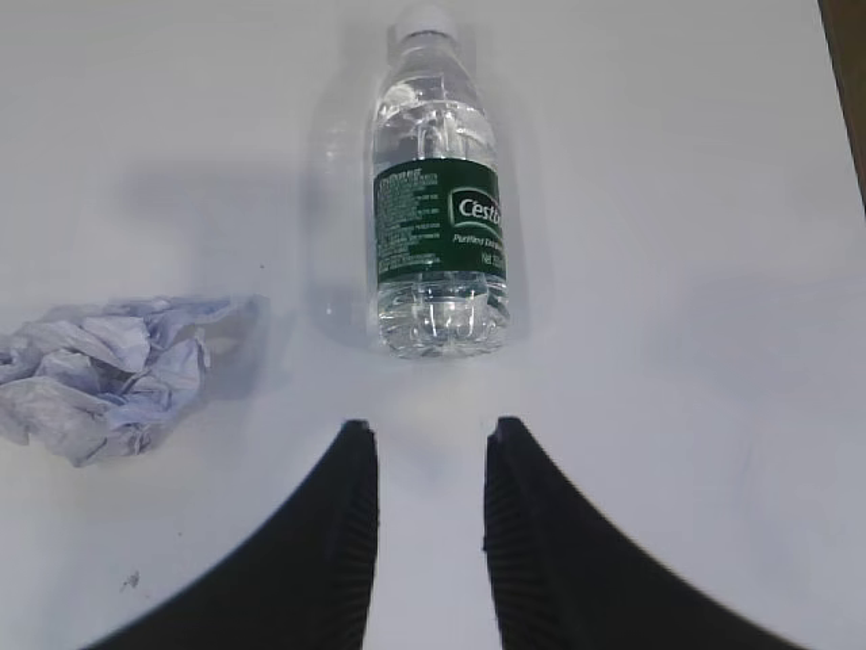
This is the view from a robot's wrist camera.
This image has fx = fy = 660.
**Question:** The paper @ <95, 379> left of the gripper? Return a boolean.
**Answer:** True

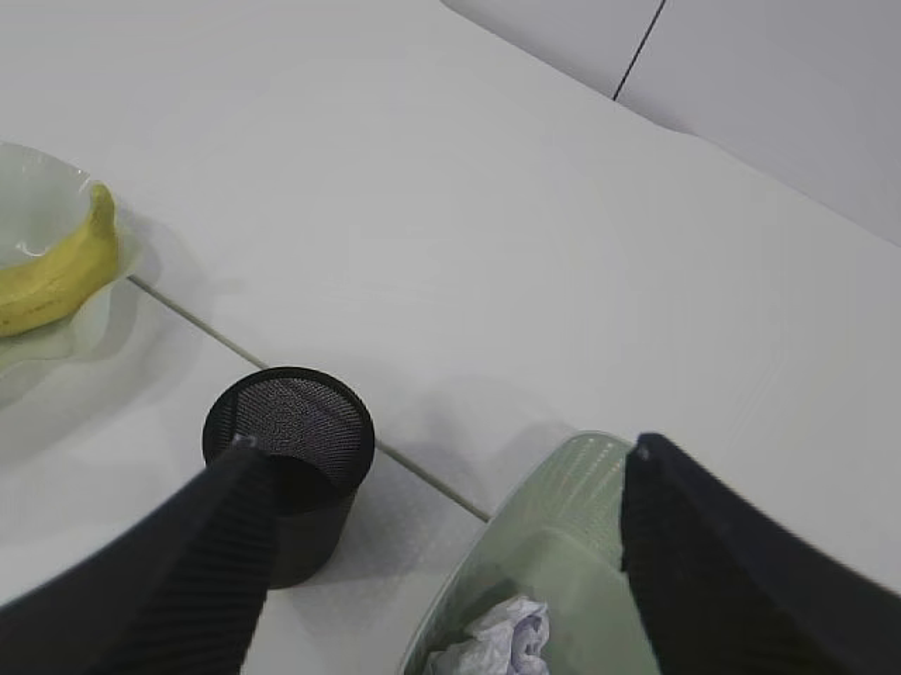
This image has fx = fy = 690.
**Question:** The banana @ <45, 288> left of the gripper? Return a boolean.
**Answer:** True

